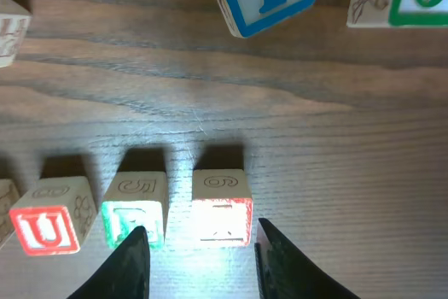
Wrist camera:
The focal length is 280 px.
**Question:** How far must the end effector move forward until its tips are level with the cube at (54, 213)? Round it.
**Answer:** 4 centimeters.

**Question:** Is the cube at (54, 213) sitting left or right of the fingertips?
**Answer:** Hmm, left.

